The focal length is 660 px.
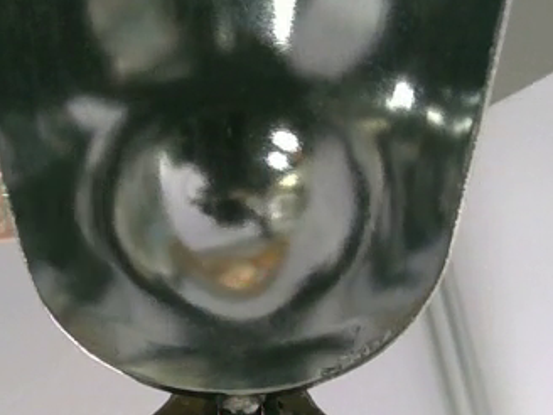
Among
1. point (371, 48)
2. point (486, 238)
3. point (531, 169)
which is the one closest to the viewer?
point (371, 48)

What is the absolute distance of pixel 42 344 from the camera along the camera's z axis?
50.8 cm

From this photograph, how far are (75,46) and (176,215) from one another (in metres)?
0.025

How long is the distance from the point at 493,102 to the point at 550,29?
15.4 centimetres

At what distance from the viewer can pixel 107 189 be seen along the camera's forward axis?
8.9cm

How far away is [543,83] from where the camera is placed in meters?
0.549

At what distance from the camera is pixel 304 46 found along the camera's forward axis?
3.32 inches

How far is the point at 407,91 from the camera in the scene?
0.295 feet

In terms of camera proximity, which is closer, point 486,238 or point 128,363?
point 128,363

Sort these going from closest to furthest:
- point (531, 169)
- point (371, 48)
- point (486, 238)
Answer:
point (371, 48) → point (531, 169) → point (486, 238)

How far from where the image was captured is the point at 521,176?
1.904 feet

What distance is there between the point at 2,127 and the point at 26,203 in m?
0.010

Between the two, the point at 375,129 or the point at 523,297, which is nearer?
the point at 375,129

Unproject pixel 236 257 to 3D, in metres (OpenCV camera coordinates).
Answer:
(-0.006, 0.007, 0.094)

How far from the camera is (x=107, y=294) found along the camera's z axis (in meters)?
0.094

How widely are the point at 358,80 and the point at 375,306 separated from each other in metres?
0.033

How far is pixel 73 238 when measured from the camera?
0.091m

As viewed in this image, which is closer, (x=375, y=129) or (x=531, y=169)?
(x=375, y=129)

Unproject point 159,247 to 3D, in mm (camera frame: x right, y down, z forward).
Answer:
(-16, 6, 92)

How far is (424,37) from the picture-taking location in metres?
0.087

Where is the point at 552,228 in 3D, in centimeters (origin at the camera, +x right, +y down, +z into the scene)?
(23.1, 1.8, 55.8)

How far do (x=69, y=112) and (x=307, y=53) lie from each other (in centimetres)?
3.1

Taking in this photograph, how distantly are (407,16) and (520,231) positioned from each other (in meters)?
0.545
